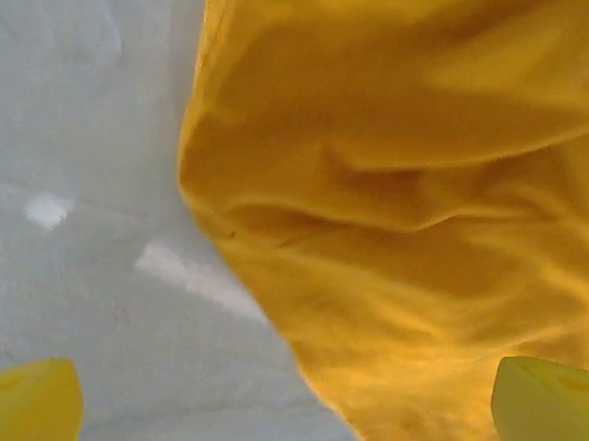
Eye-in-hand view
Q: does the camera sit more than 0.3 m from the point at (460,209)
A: No
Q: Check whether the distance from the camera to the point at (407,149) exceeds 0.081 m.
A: Yes
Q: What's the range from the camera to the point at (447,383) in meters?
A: ~0.207 m
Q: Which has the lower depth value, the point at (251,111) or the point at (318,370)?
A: The point at (251,111)
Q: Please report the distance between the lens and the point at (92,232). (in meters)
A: ~0.181 m
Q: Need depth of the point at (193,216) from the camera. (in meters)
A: ~0.179 m
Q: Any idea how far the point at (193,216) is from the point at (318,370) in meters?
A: ~0.077 m
